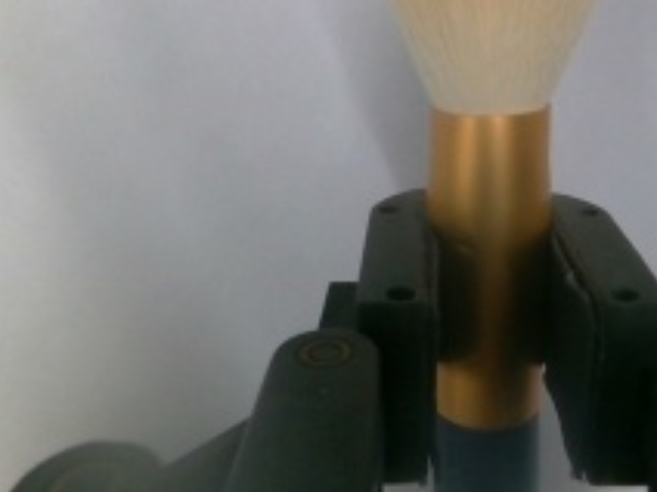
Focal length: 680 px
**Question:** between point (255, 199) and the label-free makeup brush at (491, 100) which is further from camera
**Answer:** point (255, 199)

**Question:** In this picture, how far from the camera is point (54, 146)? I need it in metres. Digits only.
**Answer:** 0.135

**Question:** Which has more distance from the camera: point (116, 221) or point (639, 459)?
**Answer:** point (116, 221)

